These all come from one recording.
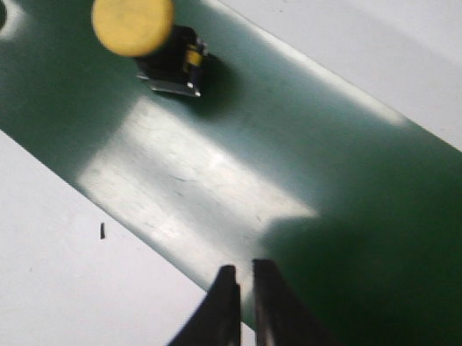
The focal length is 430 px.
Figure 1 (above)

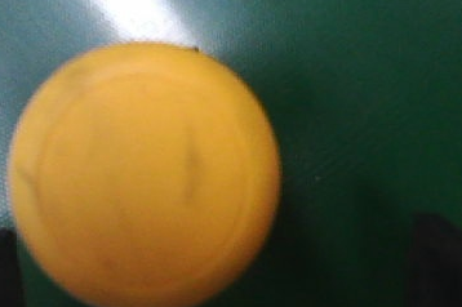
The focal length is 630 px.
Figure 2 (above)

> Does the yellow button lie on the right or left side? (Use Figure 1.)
left
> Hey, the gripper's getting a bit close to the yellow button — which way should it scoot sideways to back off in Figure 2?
right
